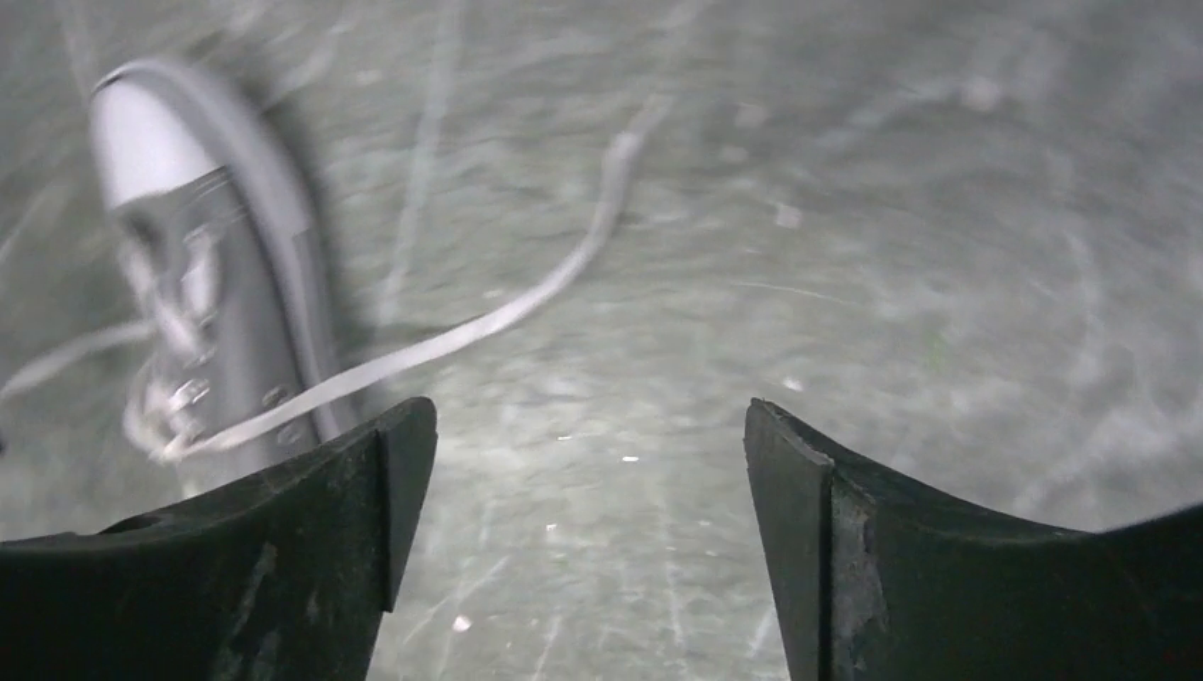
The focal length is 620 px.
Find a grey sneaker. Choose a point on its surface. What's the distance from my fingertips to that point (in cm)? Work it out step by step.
Where the fingertips would meet: pixel (588, 415), depth ≈ 14.9 cm
Grey sneaker: pixel (206, 199), depth ≈ 24.5 cm
Ahead = object depth − fingertip depth = 24.5 − 14.9 = 9.6 cm
Right of the fingertips ≈ -15.8 cm
Down from the fingertips ≈ -7.4 cm
Distance = √(ahead² + right² + down²) = √(9.6² + (-15.8)² + (-7.4)²) = 19.9 cm
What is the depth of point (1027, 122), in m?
0.207
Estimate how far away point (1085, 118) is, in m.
0.202
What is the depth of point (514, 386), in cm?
28.3
